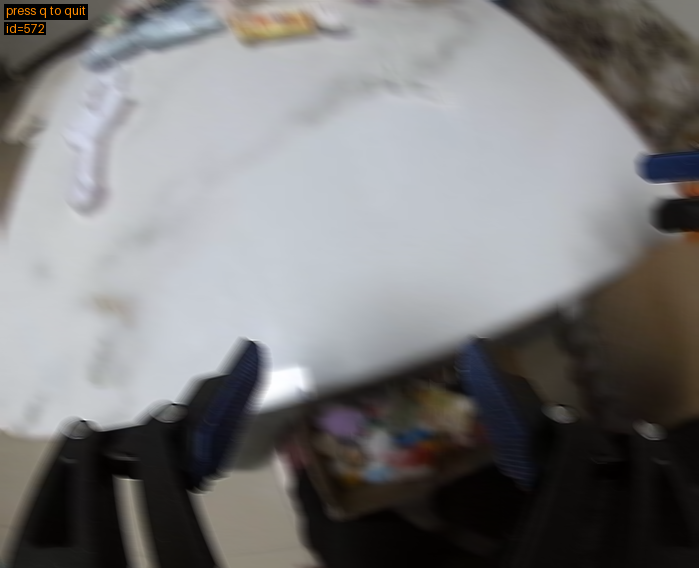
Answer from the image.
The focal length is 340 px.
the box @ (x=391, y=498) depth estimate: 48.5 cm
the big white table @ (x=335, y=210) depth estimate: 23.6 cm
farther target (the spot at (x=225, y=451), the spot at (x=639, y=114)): the spot at (x=639, y=114)
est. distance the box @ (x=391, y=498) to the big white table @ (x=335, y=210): 48.4 cm
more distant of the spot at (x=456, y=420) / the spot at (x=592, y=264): the spot at (x=456, y=420)
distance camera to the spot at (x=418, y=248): 22.5 cm
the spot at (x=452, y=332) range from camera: 20.2 cm
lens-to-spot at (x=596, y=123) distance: 30.1 cm
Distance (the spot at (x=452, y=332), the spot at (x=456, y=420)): 54.7 cm
